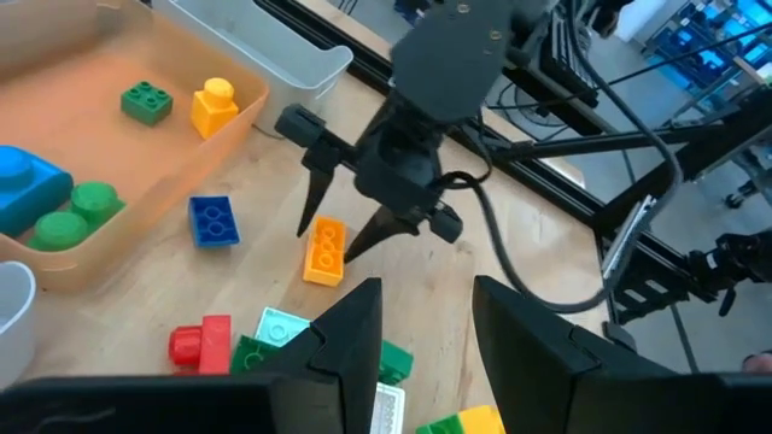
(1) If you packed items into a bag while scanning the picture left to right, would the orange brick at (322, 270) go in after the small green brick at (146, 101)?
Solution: yes
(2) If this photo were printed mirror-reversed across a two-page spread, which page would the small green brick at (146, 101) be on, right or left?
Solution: right
